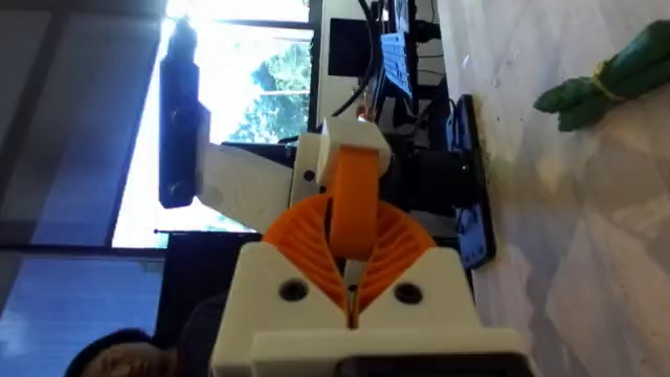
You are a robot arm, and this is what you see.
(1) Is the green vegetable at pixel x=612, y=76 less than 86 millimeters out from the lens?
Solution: No.
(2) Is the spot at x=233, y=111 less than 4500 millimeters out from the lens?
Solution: Yes.
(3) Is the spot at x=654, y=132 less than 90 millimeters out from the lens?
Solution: No.
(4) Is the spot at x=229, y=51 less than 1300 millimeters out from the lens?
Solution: No.
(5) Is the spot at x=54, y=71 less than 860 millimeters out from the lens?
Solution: No.
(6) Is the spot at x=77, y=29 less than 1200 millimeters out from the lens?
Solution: No.
